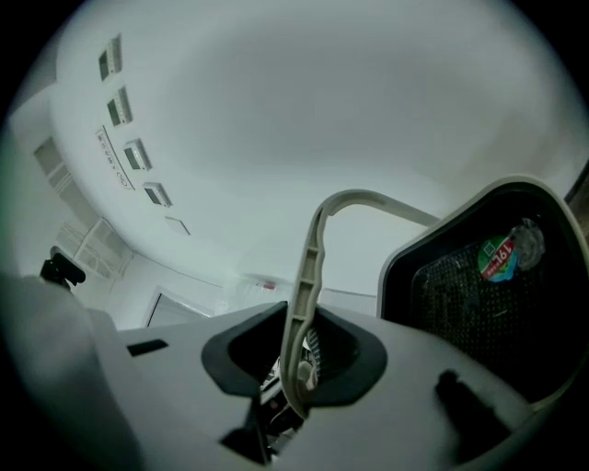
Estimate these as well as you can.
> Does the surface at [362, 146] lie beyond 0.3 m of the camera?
Nope.
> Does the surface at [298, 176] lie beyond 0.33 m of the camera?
Nope.
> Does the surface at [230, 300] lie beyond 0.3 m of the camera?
Yep.
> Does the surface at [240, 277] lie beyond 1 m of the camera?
Nope.
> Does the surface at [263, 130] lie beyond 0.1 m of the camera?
Yep.
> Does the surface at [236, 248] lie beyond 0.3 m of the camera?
Yep.
